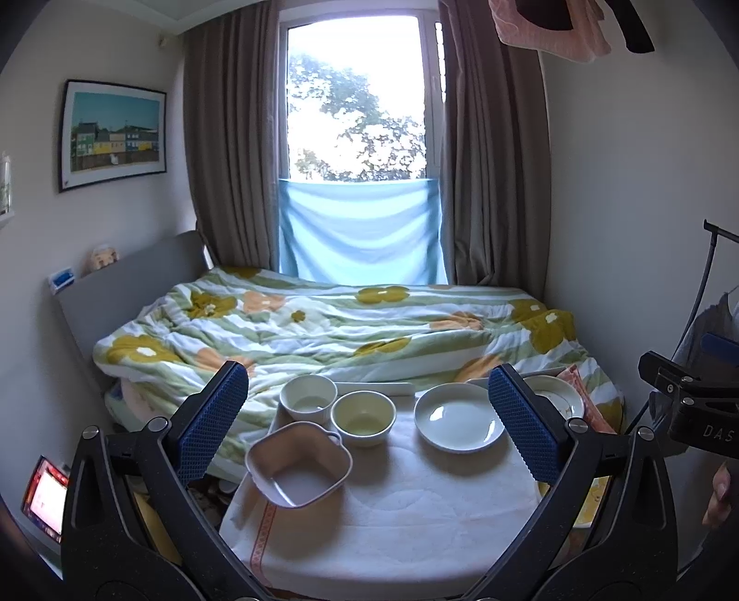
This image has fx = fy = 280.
Out of the spot at <408, 272> and the spot at <259, 389>, closest to the camera is the spot at <259, 389>.
The spot at <294, 452> lies at a distance from the spot at <408, 272> of about 148cm.
Seen from the camera, the spot at <181, 270> lies at a depth of 139cm.
Of the spot at <294, 452> and the spot at <377, 104>, the lower depth value goes to the spot at <294, 452>.
The range from the camera to the spot at <410, 81> is 143cm.
The Euclidean distance from the spot at <410, 81> to the spot at <181, 270> measures 178cm.
The camera depth at the spot at <205, 227> is 160cm.
